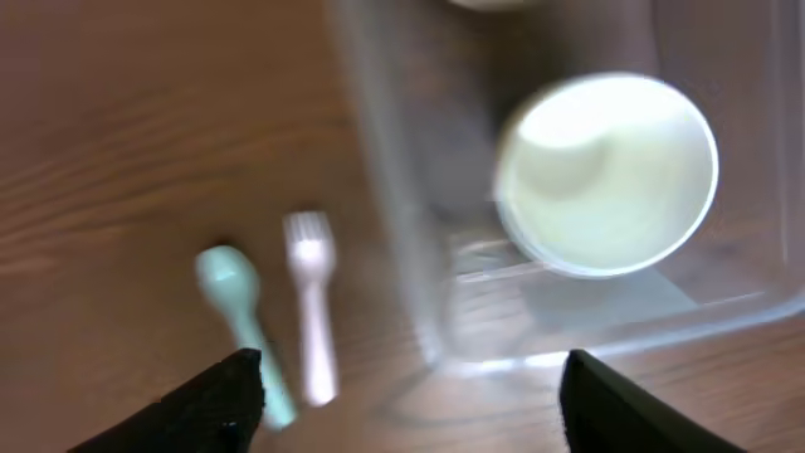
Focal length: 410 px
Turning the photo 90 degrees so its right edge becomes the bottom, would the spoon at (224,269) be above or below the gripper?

Above

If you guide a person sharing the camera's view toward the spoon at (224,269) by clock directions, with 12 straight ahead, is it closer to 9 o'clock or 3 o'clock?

9 o'clock

